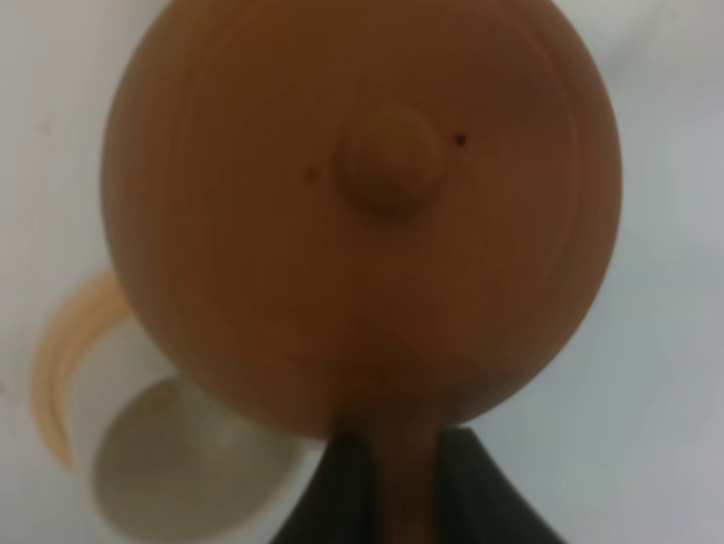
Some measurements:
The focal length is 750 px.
please estimate depth for the surface at (694, 377)
Reply in plain English.
=> 33.7 cm, roughly.
How far does the surface at (36, 369) lie from the point of view of this shot? Reply in plain English.
=> Maybe 20.8 cm.
Distance of the surface at (20, 103) relative to the surface at (656, 105)? Reply in plain English.
=> The distance is about 21.4 cm.
Is the surface at (20, 103) further away from the camera than the surface at (699, 186)?
=> no
Find the distance between the surface at (320, 21) and the camera. Reply in plain English.
=> 13.5 cm, roughly.
Depth comparison between the surface at (182, 434) and the surface at (656, 105): which is farther? Reply in plain English.
=> The surface at (656, 105) is deeper.
What's the straight distance from the surface at (182, 434) over to the surface at (699, 186)? Reply in plain English.
=> It's about 22.0 cm.
